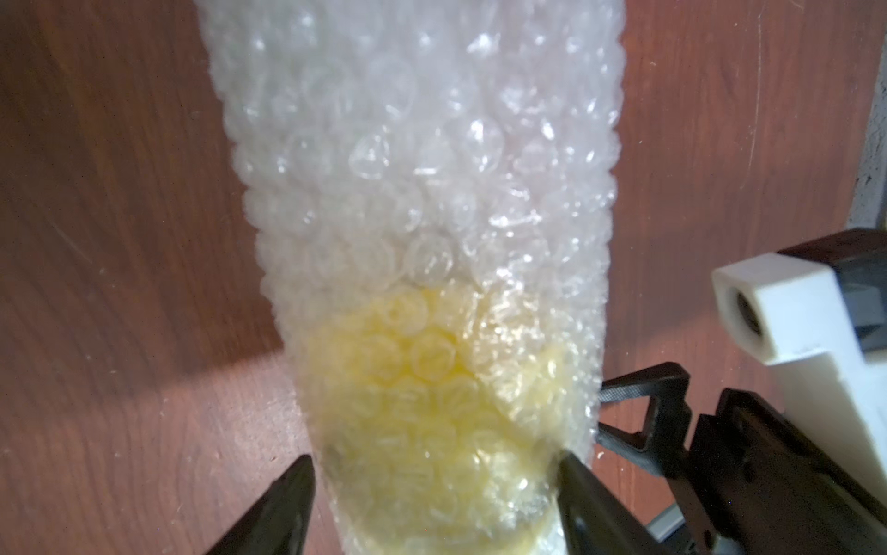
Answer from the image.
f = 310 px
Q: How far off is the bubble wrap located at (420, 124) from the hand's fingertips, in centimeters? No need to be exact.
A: 9cm
